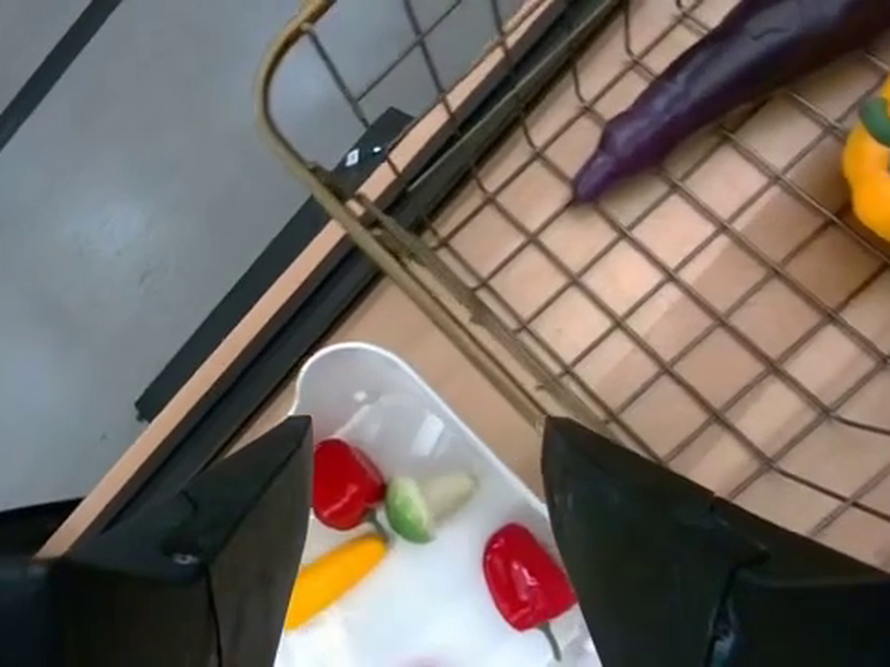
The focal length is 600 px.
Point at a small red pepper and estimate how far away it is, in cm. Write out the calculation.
Pixel: (349, 482)
Edge pixels: (347, 529), (350, 446)
Span in the image = √((350 − 347)² + (529 − 446)²) = 83 px
Physical span ≈ 3.3 cm
Distance from the camera = focal length × physical span / span in the image = 600 × 3.3 / 83 = 23.9 cm
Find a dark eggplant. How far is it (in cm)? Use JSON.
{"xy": [777, 37], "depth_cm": 21.2}
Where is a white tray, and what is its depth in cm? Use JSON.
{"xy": [416, 619], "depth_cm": 24.6}
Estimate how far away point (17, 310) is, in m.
1.24
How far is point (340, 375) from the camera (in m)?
0.21
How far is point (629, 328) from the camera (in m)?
0.24
